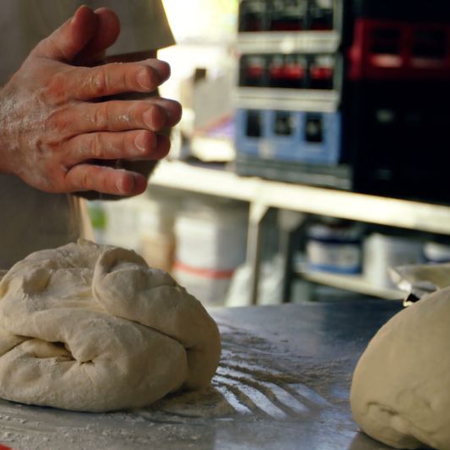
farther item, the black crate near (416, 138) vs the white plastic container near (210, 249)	The white plastic container.
